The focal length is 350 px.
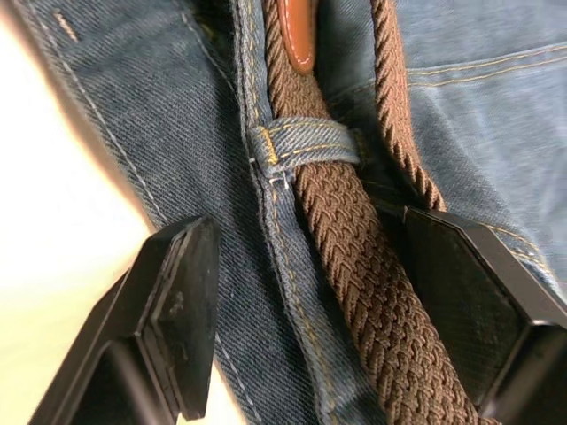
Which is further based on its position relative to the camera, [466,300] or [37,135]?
[37,135]

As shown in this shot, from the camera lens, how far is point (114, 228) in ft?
0.310

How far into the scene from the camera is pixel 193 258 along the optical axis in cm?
7.6

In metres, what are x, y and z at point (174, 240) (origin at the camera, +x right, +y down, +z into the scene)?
(-0.023, 0.006, 0.072)

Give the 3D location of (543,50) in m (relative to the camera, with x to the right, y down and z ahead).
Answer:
(0.137, -0.085, 0.179)

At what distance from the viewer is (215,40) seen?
104mm

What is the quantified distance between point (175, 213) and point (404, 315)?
6.4 centimetres

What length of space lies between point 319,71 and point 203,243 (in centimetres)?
7.7

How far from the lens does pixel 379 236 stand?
9.5 cm

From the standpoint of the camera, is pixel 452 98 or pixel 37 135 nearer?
pixel 37 135

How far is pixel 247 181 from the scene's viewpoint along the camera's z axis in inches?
3.88

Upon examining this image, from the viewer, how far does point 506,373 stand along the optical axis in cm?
6.1

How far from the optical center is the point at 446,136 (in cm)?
12.8

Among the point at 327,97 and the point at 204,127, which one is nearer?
the point at 204,127

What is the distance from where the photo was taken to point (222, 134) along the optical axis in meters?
0.100

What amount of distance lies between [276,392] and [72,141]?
87 millimetres

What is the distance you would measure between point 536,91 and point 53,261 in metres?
0.212

